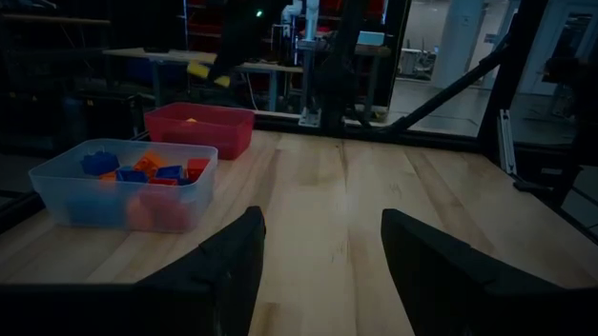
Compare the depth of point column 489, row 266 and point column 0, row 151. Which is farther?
point column 0, row 151
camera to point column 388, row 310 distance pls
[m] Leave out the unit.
0.28
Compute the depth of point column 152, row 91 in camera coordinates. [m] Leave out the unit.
2.99
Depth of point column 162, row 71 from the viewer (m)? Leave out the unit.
3.02
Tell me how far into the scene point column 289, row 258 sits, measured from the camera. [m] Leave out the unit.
0.34
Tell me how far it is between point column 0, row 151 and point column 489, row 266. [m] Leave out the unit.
3.44
